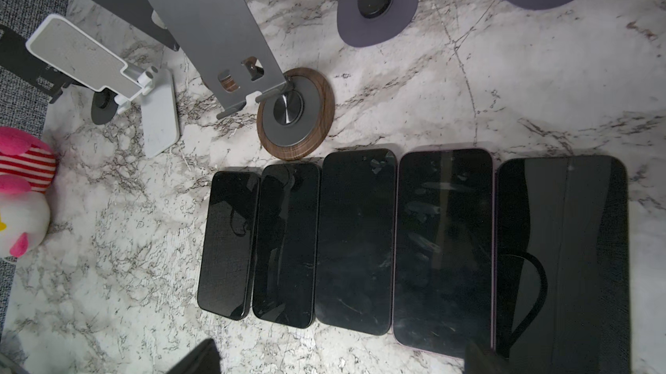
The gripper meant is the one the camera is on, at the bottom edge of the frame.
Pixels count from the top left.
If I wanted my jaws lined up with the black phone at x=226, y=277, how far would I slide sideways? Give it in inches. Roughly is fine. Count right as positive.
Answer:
-5
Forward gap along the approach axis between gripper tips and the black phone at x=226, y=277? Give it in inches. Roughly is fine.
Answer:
6
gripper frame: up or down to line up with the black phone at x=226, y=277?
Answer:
down
